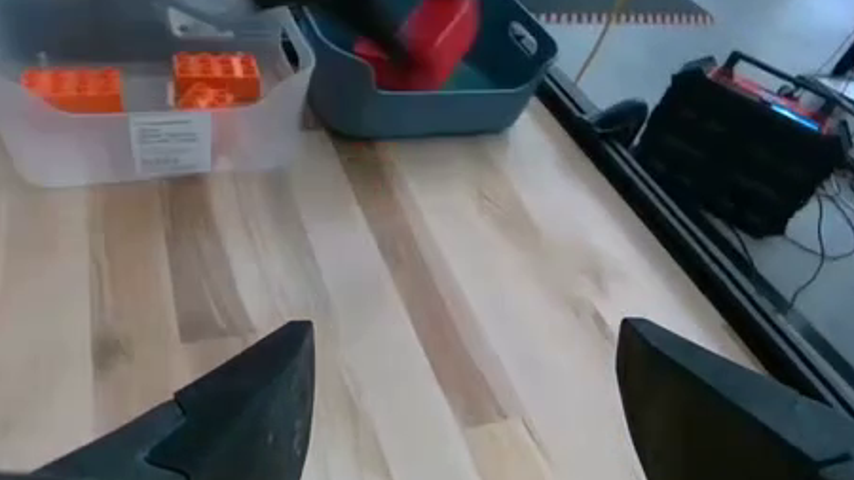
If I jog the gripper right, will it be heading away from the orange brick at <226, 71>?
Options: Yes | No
Yes

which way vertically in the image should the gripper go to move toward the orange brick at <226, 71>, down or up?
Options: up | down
up

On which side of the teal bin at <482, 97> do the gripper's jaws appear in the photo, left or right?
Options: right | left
left

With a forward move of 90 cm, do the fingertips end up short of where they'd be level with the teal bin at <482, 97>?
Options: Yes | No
No

